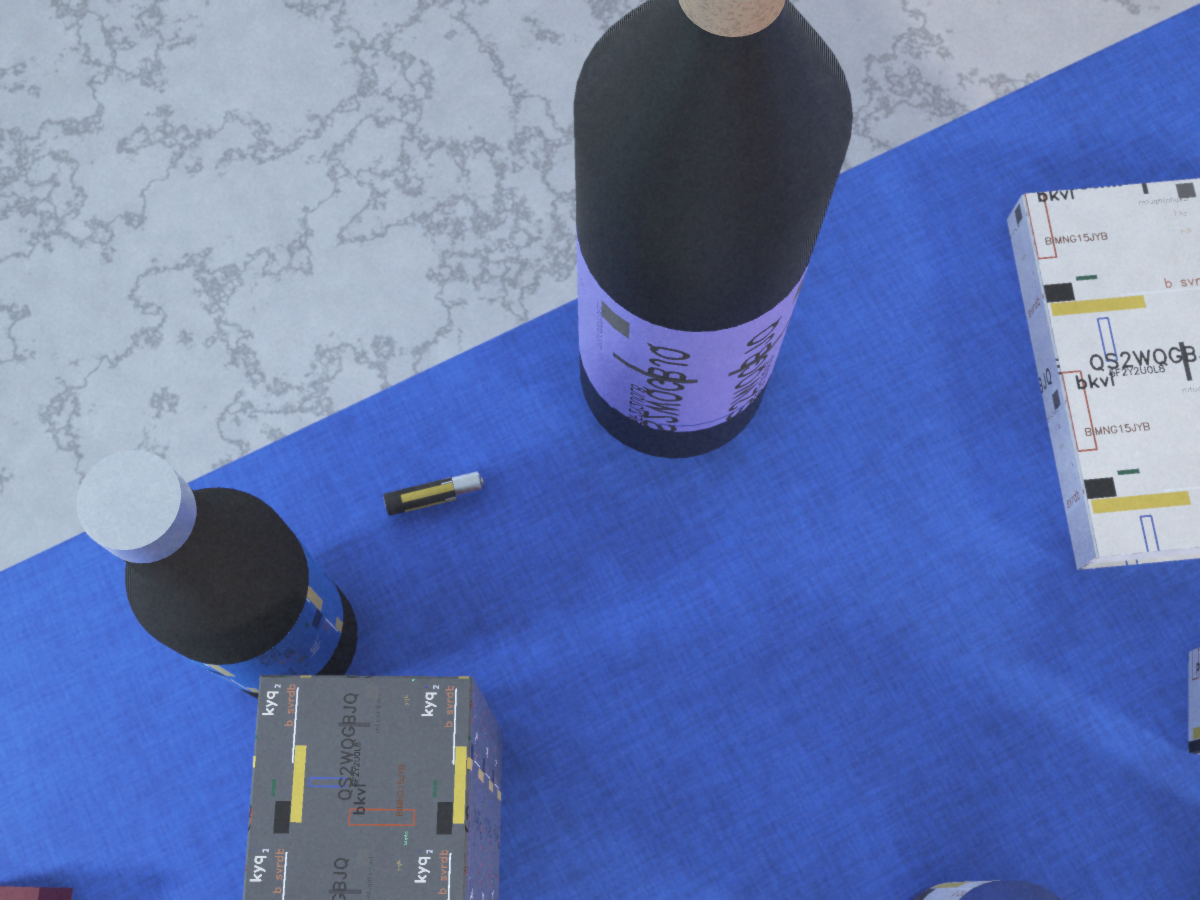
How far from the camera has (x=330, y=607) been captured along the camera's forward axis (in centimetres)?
56.8

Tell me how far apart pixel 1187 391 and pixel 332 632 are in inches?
15.35

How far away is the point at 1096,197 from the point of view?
671 mm

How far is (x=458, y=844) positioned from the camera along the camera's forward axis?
44.9 cm

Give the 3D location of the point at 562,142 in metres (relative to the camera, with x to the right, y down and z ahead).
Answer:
(-0.042, -0.346, 1.611)

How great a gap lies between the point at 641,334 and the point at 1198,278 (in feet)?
0.965

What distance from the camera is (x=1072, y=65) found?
72.3 cm

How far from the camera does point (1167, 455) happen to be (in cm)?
63.4

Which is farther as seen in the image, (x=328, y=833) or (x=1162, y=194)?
(x=1162, y=194)

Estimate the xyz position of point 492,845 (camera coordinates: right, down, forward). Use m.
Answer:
(-0.042, 0.156, 0.563)

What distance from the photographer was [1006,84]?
64.42 inches

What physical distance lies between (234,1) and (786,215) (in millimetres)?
1391

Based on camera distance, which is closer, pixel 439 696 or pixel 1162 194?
pixel 439 696

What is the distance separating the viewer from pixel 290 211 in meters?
1.584

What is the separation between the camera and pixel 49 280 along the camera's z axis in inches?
61.34

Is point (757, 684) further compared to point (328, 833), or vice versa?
point (757, 684)

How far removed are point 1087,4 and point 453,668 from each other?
4.469ft
